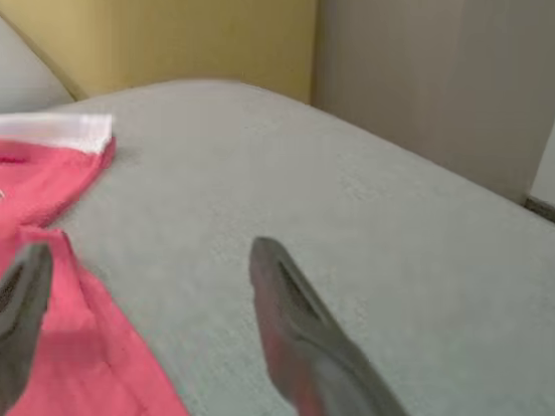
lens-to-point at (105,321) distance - 194 mm
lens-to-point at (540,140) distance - 797 mm
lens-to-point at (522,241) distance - 293 mm
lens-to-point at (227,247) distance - 265 mm
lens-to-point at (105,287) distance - 225 mm
